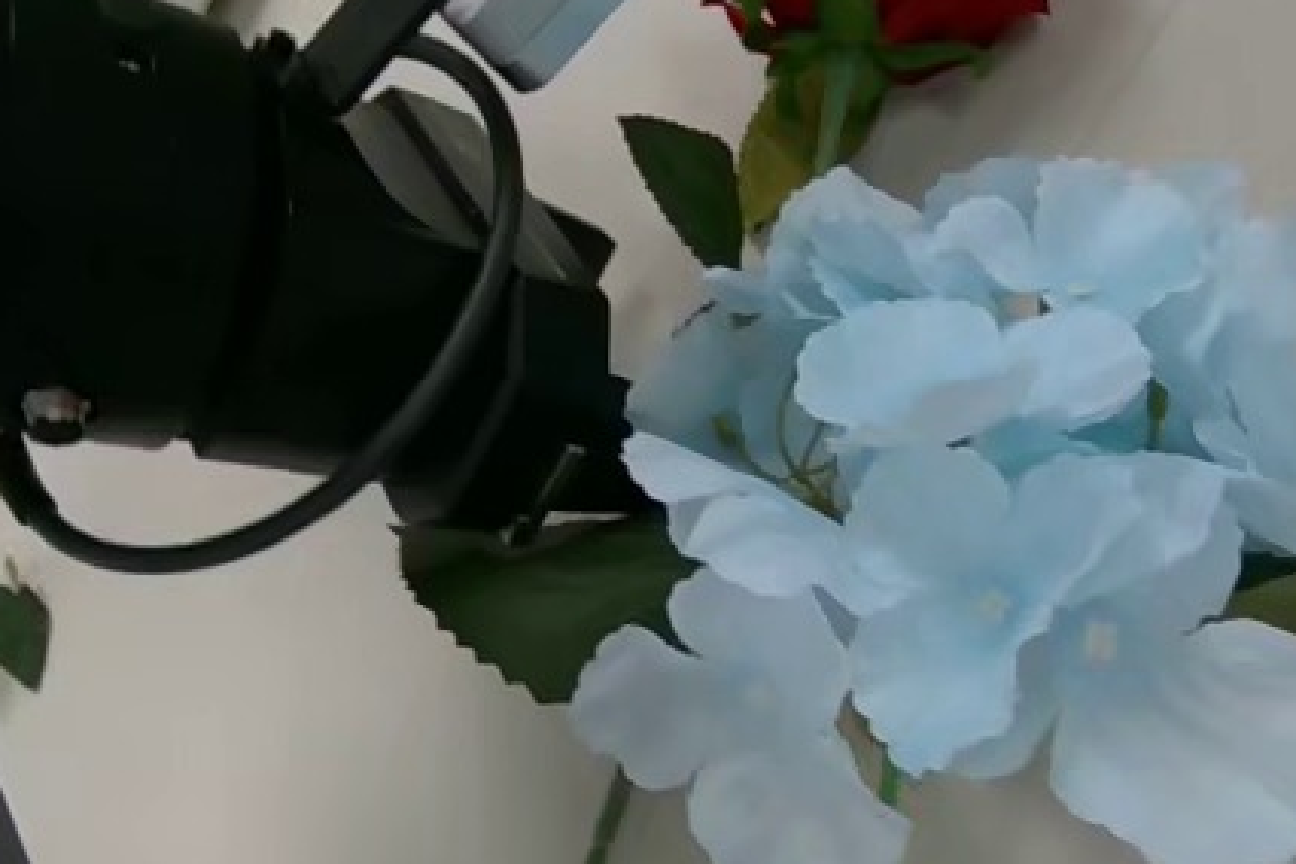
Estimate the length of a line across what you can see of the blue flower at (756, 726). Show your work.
True size ≈ 5.0 cm
Opposite edges: (669, 645), (900, 861)
Size in the image = sqrt((900 - 669)^2 + (861 - 645)^2) = 316 px
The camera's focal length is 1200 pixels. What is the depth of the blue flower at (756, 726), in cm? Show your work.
Distance from the camera = focal length * true size / size in the image = 1200 * 5.0 / 316 = 19.0 cm
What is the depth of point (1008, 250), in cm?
19.8
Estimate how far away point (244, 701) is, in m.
0.454
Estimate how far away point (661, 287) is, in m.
0.358
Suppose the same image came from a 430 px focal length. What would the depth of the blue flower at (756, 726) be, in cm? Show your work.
Distance from the camera = focal length * true size / size in the image = 430 * 5.0 / 316 = 6.8 cm
